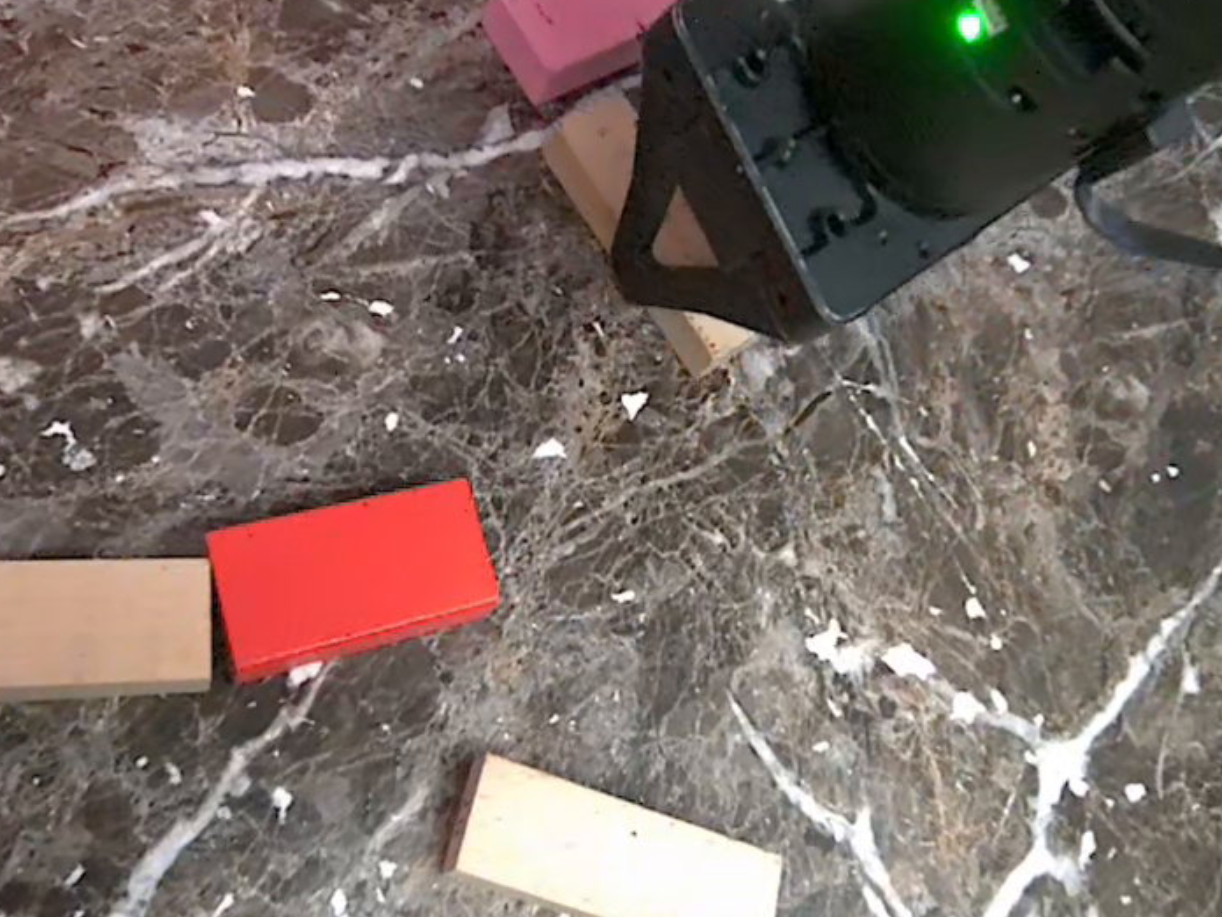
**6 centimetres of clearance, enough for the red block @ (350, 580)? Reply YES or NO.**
YES.

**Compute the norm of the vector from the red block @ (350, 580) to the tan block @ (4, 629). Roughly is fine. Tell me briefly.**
Measured in 3D, the distance from the red block @ (350, 580) to the tan block @ (4, 629) is 7 centimetres.

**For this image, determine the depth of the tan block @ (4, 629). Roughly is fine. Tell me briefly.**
From the viewpoint of this photo, the tan block @ (4, 629) is 24 centimetres away.

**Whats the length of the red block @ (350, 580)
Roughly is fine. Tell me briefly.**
At full length, the red block @ (350, 580) measures close to 6 centimetres.

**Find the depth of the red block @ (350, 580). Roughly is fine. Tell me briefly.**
The red block @ (350, 580) is at a depth of 26 centimetres.

